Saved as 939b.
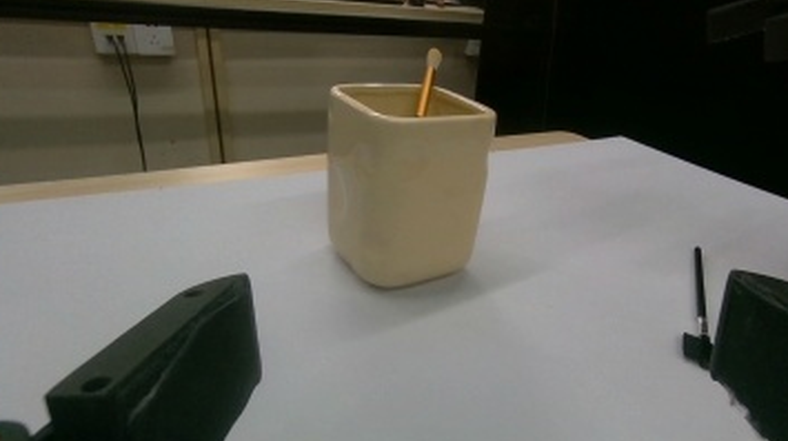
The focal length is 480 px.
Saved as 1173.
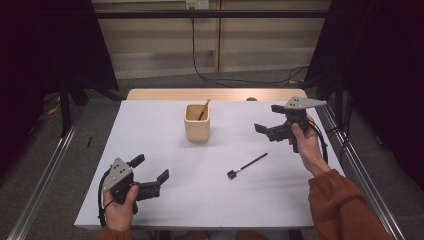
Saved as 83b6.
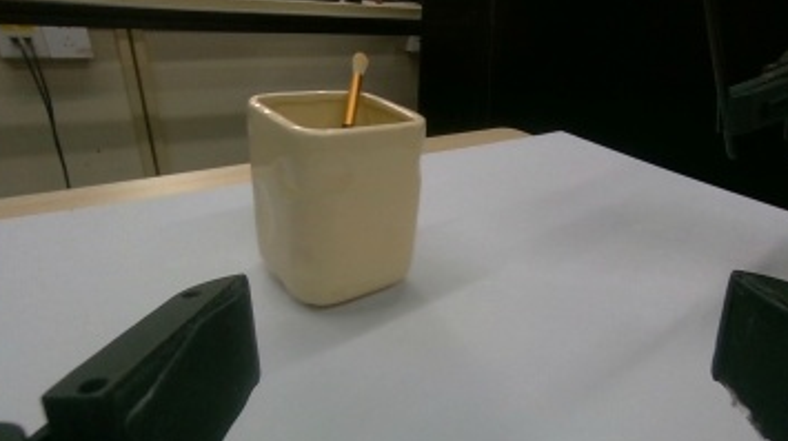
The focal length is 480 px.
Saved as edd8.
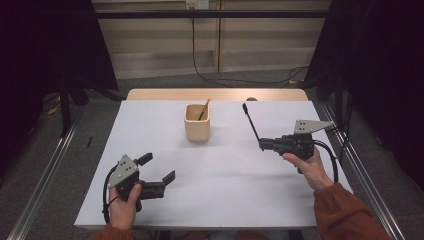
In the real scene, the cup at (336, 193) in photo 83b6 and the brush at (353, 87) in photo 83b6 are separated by 10 centimetres, point to point.
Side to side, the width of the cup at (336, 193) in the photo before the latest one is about 10 centimetres.
